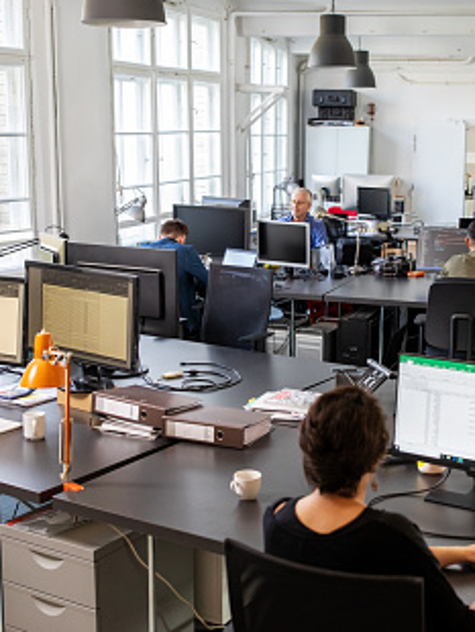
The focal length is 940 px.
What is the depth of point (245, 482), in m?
2.656
